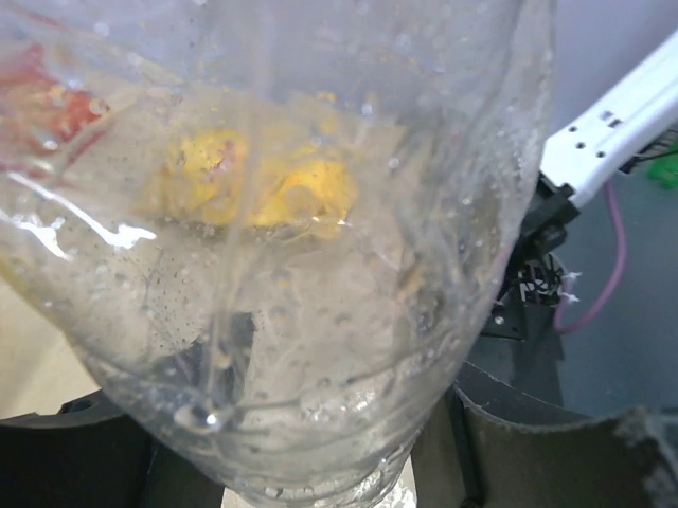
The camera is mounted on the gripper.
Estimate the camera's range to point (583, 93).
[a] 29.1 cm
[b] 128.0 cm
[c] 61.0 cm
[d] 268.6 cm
[c]
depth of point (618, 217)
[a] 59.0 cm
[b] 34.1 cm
[a]
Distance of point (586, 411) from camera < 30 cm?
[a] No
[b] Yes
[a]
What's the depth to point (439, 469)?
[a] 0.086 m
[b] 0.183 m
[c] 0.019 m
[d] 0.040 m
[a]
